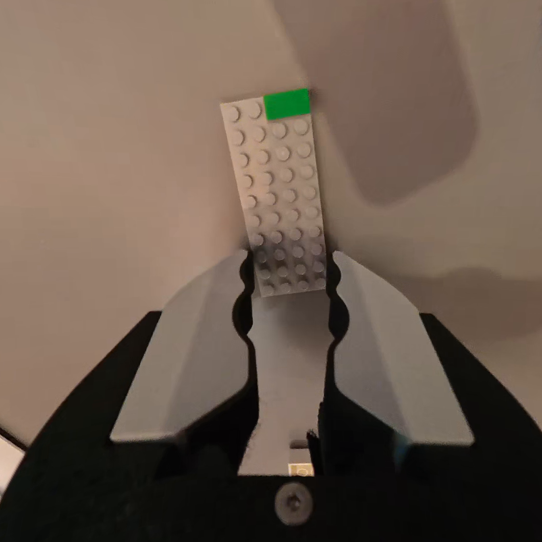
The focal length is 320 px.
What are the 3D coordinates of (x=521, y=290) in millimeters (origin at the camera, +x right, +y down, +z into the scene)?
(116, 9, 143)

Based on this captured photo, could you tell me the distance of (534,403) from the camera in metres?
0.168

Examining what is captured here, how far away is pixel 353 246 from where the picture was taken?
0.142 metres

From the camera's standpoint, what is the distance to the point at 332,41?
0.371 feet

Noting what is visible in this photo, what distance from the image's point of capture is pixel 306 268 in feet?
0.478

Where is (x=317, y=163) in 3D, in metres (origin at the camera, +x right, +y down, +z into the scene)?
(0.019, -0.042, 0.130)

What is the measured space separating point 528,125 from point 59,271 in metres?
0.207

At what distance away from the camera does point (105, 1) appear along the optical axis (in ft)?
0.377

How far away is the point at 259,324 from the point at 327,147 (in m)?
0.088

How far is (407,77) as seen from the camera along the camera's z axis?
4.52 inches

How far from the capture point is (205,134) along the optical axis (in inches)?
5.08

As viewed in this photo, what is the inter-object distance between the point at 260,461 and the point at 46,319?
0.480ft

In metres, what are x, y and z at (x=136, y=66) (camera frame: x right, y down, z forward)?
(-0.048, -0.073, 0.122)

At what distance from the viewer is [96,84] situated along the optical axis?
0.411ft

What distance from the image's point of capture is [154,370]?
0.253ft

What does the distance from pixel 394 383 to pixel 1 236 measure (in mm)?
174

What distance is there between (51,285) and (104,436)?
124 millimetres
